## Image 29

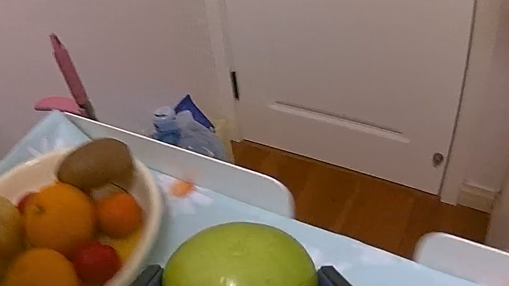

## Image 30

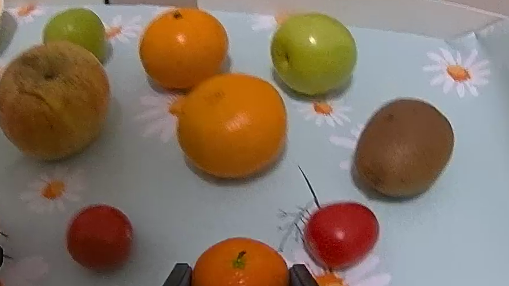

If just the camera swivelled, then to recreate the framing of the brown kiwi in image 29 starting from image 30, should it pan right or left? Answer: right
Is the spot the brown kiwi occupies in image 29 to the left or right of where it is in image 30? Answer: left
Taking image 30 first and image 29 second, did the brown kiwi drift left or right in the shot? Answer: left
